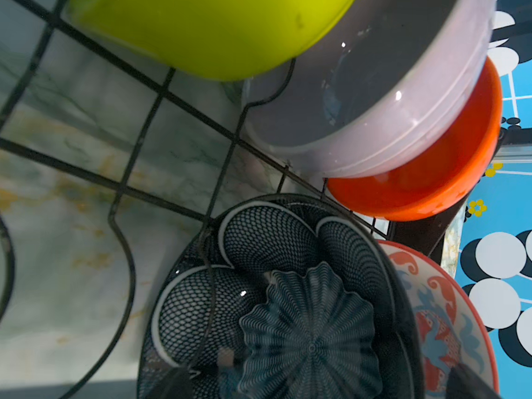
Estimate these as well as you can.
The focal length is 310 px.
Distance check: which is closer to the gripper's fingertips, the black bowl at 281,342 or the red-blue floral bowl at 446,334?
the black bowl
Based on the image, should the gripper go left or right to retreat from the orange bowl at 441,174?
left
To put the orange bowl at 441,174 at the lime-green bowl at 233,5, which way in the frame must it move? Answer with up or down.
up
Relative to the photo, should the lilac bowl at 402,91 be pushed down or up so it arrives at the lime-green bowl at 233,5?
up
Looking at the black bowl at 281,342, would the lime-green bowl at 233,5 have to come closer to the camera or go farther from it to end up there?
farther
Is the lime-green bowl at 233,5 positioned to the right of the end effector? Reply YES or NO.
NO
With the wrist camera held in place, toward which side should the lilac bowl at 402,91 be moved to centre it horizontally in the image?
left
